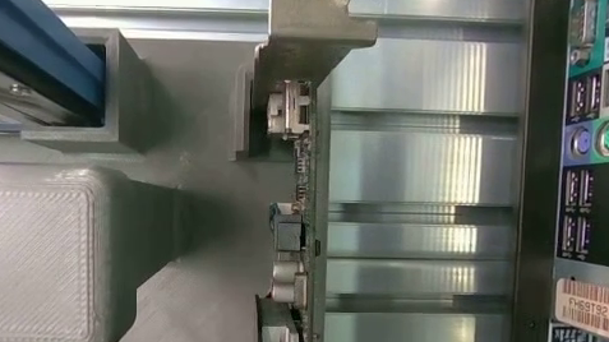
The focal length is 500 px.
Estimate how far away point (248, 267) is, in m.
0.22
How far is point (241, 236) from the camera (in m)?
0.21
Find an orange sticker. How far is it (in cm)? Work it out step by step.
Position in the image: (591, 308)
Edges: (586, 330), (595, 285)
Span in the image = √((595 − 586)² + (330 − 285)²) = 46 px
Real span ≈ 1.7 cm
Distance from the camera = focal length × real span ÷ span in the image = 500 × 1.7 ÷ 46 = 18.5 cm
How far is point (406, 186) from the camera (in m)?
0.22
